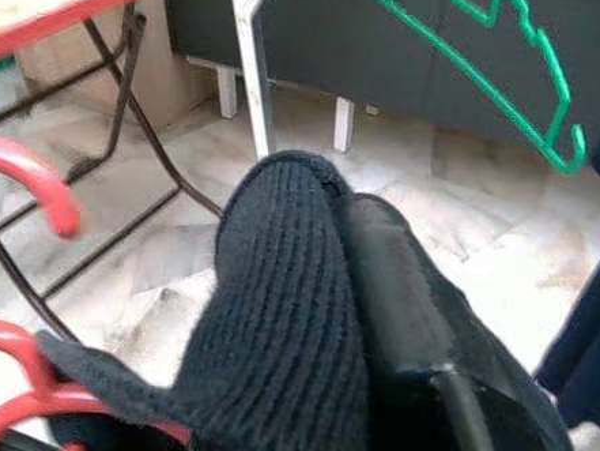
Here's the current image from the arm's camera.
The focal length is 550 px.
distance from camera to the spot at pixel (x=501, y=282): 123.1 cm
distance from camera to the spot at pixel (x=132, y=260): 123.5 cm
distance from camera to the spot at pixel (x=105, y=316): 110.6 cm
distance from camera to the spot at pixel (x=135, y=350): 104.5 cm
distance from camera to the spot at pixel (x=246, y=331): 6.7 cm
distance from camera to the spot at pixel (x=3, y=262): 94.9 cm
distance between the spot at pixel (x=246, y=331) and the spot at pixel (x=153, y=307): 111.6 cm
